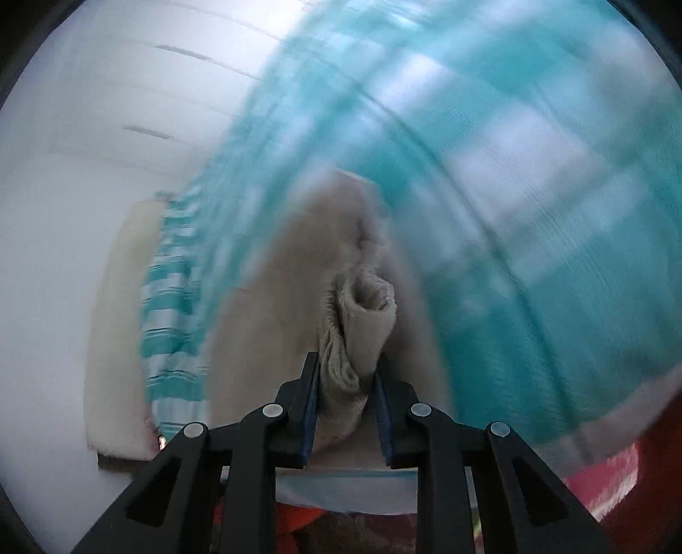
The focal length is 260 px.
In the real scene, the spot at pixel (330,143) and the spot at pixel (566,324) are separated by 291 mm, point to point.
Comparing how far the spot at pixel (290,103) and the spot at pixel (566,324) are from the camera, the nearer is the spot at pixel (566,324).
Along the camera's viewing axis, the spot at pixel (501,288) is 112 mm out.
